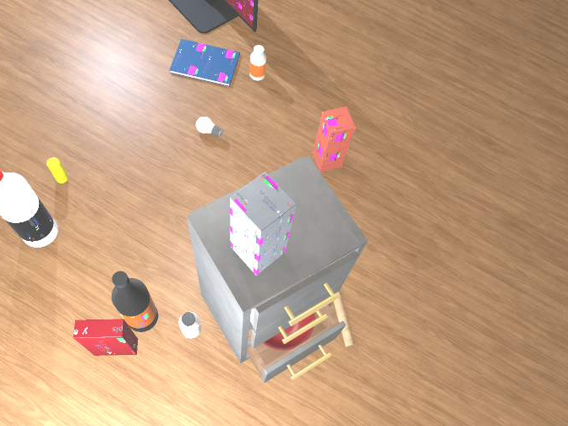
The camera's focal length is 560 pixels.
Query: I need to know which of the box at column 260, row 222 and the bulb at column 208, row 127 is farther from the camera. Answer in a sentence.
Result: Of the box at column 260, row 222 and the bulb at column 208, row 127, the one farther from the camera is the bulb.
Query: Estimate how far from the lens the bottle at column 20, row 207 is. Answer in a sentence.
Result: The depth at the bottle at column 20, row 207 is 1.25 m.
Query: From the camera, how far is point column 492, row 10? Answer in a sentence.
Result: Seen from the camera, point column 492, row 10 lies at a depth of 1.92 m.
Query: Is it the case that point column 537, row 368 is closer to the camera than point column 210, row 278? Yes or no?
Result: No
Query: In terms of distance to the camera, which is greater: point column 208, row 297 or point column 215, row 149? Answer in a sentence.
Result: Of point column 208, row 297 and point column 215, row 149, the one with the larger depth is point column 215, row 149.
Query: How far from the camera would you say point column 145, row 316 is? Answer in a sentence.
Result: In camera coordinates, point column 145, row 316 has a depth of 1.27 m.
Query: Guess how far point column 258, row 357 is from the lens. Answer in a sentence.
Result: The z-distance from the camera to point column 258, row 357 is 1.24 m.
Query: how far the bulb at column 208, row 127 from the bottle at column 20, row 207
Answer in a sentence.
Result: The bottle at column 20, row 207 lies at a distance from the bulb at column 208, row 127 of about 0.54 m.
